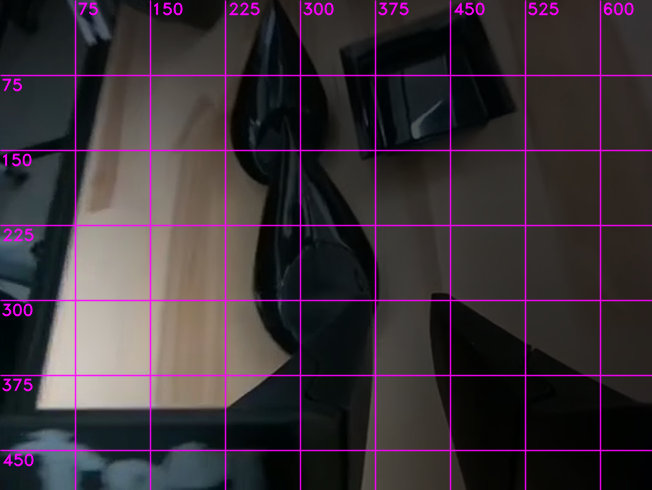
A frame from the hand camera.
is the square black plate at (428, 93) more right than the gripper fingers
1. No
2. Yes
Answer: 2.
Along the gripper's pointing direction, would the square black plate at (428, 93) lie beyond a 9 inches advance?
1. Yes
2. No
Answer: 2.
